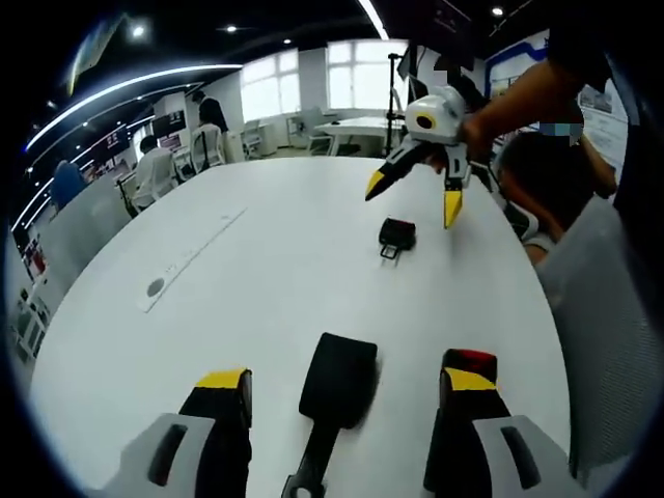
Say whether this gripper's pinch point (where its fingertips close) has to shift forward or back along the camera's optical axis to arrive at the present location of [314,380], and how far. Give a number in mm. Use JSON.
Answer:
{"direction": "forward", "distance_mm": 34}

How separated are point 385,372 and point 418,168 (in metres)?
0.617

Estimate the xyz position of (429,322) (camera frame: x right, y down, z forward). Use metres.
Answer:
(0.091, 0.060, 0.214)

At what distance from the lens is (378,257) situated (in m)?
0.293

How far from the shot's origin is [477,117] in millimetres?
233

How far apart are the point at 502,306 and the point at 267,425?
28.7 cm

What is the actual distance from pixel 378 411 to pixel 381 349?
6.1cm

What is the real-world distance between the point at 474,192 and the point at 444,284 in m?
0.386

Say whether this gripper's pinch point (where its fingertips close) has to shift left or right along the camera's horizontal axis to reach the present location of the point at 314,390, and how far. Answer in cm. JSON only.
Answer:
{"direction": "left", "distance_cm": 2.4}

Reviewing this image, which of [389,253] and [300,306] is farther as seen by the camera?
[389,253]

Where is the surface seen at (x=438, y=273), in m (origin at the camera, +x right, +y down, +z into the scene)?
(0.125, 0.011, 0.267)

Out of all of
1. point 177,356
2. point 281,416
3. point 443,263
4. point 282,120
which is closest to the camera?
point 281,416

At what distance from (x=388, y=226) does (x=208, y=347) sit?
0.279 m

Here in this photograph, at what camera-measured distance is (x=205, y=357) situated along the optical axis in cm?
18.7

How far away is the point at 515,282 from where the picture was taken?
0.803 feet

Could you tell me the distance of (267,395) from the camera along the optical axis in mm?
162

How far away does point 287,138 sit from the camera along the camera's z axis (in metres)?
3.699

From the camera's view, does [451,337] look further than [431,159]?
No

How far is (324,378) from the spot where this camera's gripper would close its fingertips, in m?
0.047

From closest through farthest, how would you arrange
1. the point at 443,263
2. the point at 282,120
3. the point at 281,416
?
the point at 281,416
the point at 443,263
the point at 282,120

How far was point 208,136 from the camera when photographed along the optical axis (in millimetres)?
1832

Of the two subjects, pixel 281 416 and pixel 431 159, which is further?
pixel 431 159

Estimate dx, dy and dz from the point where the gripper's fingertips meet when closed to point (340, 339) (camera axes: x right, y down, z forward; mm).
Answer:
(-5, 2, 56)

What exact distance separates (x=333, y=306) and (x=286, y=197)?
315 millimetres

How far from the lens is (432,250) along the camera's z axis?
302 mm

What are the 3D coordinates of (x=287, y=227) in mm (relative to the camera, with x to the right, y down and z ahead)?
(-93, -64, 362)

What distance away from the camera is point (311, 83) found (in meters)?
3.088
